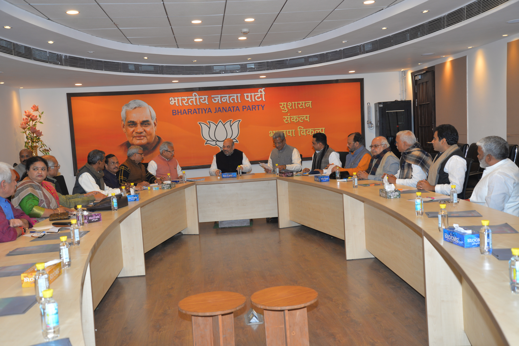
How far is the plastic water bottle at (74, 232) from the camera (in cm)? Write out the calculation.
Endpoints: (73, 219), (75, 245)
Physical span ≈ 17.8 cm
Span in pixels = sqrt((75 - 73)^2 + (245 - 219)^2) = 26 px
Focal length ≈ 390 px
Depth = focal length * physical span / span in pixels = 390 * 17.8 / 26 = 267.0 cm
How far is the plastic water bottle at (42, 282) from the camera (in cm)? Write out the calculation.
Endpoints: (37, 262), (39, 302)
Physical span ≈ 17.8 cm
Span in pixels = sqrt((39 - 37)^2 + (302 - 262)^2) = 40 px
Depth = focal length * physical span / span in pixels = 390 * 17.8 / 40 = 173.6 cm
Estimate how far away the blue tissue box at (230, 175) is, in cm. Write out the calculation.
Endpoints: (221, 175), (237, 174)
Physical span ≈ 27.4 cm
Span in pixels = sqrt((237 - 221)^2 + (175 - 174)^2) = 16 px
Depth = focal length * physical span / span in pixels = 390 * 27.4 / 16 = 667.9 cm
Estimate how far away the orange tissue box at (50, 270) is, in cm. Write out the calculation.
Endpoints: (21, 279), (61, 269)
Physical span ≈ 21.0 cm
Span in pixels = sqrt((61 - 21)^2 + (279 - 269)^2) = 41 px
Depth = focal length * physical span / span in pixels = 390 * 21.0 / 41 = 199.8 cm
